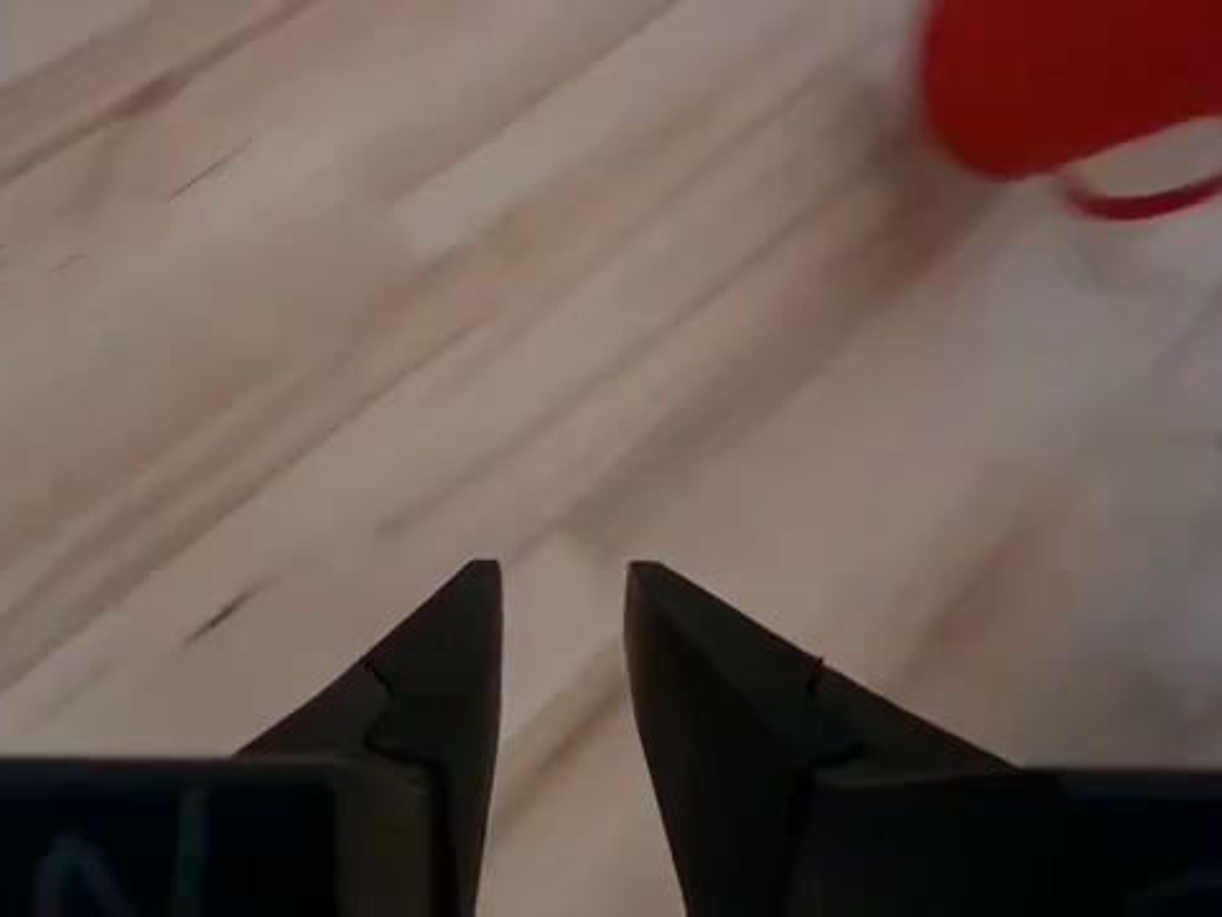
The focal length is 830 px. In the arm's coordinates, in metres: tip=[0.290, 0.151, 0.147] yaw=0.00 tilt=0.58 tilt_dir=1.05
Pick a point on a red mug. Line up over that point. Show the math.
Red mug: pixel (1060, 77)
Going straight down, the gripper lands at: (379, 598)
Gap right in the picture ≈ 0.235 m
Gap up in the picture ≈ 0.188 m
Picture right, in the arm's axes = (cos(yaw), sin(yaw)) = (cos(0.00), sin(0.00)) = (1.000, 0.000)
Picture up, in the arm's axes = (-sin(yaw), cos(yaw)) = (0.000, 1.000)
Move = gap right * picture right + gap up * picture up = 0.235 * (1.000, 0.000) + 0.188 * (0.000, 1.000) = (0.235, 0.188) m
Goal = tip + move = (0.290, 0.151) + (0.235, 0.188) = (0.525, 0.339) m
Length of the move = sqrt(0.235^2 + 0.188^2) = 0.301 m
Lined up to begin with (within 0.02 m)? 0.301 >= 0.02, so no
